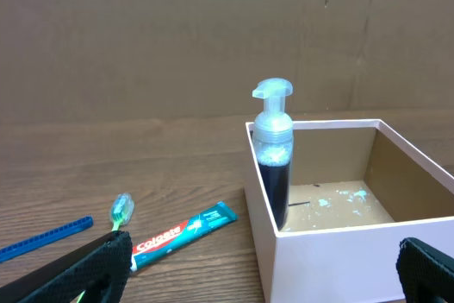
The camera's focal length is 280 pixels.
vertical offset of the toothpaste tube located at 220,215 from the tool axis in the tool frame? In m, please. down: 0.147 m
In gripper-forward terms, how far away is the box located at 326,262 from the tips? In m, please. 0.083 m
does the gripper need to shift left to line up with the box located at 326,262 no
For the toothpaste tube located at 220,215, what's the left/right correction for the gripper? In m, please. left: 0.051 m
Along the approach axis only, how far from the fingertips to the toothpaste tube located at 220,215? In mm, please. 195 mm
